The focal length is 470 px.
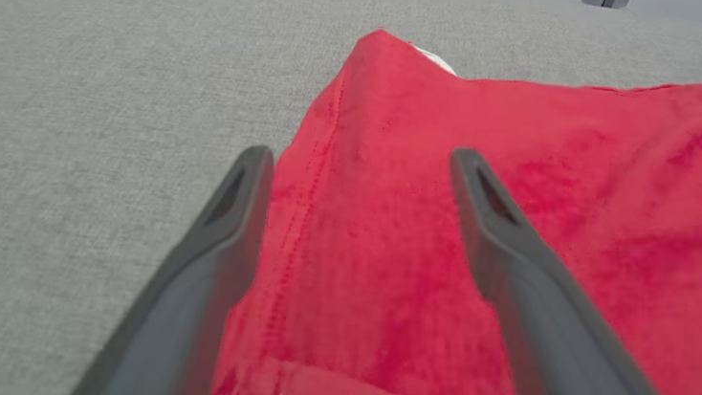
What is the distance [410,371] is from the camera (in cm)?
13.9

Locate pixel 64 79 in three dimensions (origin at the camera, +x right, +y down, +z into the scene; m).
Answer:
(-0.141, -0.058, 0.231)

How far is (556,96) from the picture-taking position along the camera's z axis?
21.1cm

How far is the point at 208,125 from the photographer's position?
8.22 inches

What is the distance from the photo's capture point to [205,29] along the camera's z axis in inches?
10.58

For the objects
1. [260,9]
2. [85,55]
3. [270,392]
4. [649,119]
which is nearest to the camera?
[270,392]

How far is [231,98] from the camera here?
22.2 centimetres

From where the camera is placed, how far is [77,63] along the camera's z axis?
0.241 metres

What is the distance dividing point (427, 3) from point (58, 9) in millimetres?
241

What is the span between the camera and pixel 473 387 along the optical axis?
0.136 m

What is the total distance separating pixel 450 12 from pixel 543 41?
0.066 metres

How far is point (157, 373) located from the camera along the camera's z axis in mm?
65

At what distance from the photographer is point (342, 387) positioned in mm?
133

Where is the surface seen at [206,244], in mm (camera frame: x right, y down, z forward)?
(-23, 7, 80)

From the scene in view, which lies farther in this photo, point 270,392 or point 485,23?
point 485,23

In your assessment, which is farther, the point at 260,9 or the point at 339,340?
the point at 260,9

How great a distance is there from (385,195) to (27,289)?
12.0 centimetres

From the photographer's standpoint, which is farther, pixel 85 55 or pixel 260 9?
pixel 260 9

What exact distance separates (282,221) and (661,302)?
128 mm

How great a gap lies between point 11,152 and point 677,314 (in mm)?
255

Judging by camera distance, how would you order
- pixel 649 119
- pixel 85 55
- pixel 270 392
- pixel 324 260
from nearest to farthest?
pixel 270 392, pixel 324 260, pixel 649 119, pixel 85 55

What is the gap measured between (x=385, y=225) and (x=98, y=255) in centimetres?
9.8

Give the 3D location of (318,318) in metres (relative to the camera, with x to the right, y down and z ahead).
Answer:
(-0.009, 0.034, 0.144)
